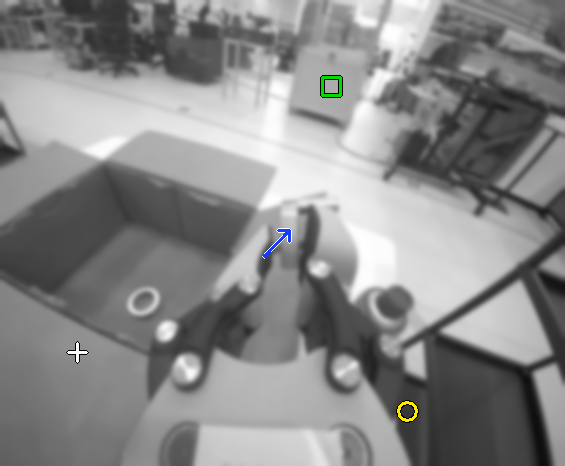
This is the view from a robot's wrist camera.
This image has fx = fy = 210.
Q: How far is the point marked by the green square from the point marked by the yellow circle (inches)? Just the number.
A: 124.4
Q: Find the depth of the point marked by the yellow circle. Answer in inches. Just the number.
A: 28.2
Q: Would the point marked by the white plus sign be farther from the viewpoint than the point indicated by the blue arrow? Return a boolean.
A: True
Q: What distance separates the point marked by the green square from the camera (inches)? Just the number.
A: 104.6
